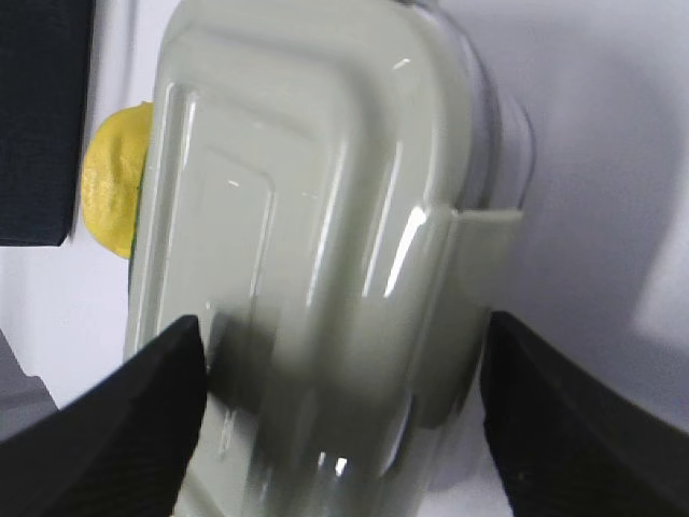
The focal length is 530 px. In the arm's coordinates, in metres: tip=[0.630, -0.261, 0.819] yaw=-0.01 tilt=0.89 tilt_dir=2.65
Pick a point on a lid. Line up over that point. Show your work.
Lid: pixel (312, 215)
Spot straight below the gripper: (341, 350)
Error right in the image: about 0.021 m (measured in the arm's xy plane; from this camera angle, the point appears left of the landing spot)
Error up in the image: about 0.031 m
Image right, in the arm's axes = (cos(yaw), sin(yaw)) = (cos(-0.01), sin(-0.01)) = (1.000, -0.010)
Image up, in the arm's axes = (-sin(yaw), cos(yaw)) = (0.010, 1.000)
Move = error right * image right + error up * image up = 0.021 * (1.000, -0.010) + 0.031 * (0.010, 1.000) = (0.021, 0.031) m
Target = tip + move = (0.630, -0.261) + (0.021, 0.031) = (0.651, -0.230) m
Length of the move = sqrt(0.021^2 + 0.031^2) = 0.037 m
Lined up before the move (within 0.02 m)? 0.037 >= 0.02, so no
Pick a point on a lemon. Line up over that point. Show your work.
Lemon: pixel (108, 189)
Spot straight below the gripper: (341, 350)
Error right in the image: about -0.122 m
Error up in the image: about 0.040 m
Image right, in the arm's axes = (cos(yaw), sin(yaw)) = (cos(-0.01), sin(-0.01)) = (1.000, -0.010)
Image up, in the arm's axes = (-sin(yaw), cos(yaw)) = (0.010, 1.000)
Move = error right * image right + error up * image up = -0.122 * (1.000, -0.010) + 0.040 * (0.010, 1.000) = (-0.122, 0.041) m
Target = tip + move = (0.630, -0.261) + (-0.122, 0.041) = (0.508, -0.220) m
Length of the move = sqrt((-0.122)^2 + 0.041^2) = 0.129 m
Lined up before the move (within 0.02 m)? 0.129 >= 0.02, so no
